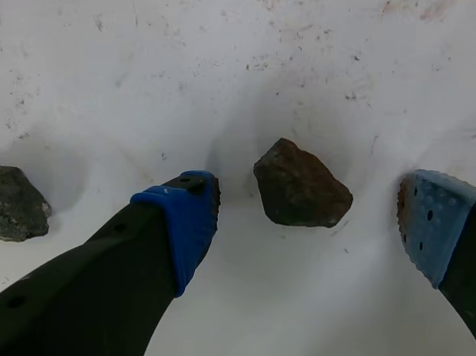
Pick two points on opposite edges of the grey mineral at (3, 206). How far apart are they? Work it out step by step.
Actual size ≈ 2.1 cm
Endpoints: (3, 166), (3, 240)
Size in the image = 240 - 166 = 74 px
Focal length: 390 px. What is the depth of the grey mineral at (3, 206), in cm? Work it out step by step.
Depth = focal length × actual size / size in the image = 390 × 2.1 / 74 = 11.1 cm
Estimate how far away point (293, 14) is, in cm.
9.8
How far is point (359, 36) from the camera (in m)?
0.099
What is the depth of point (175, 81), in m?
0.106
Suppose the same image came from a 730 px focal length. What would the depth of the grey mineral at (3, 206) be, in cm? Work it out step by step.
Depth = focal length × actual size / size in the image = 730 × 2.1 / 74 = 20.7 cm
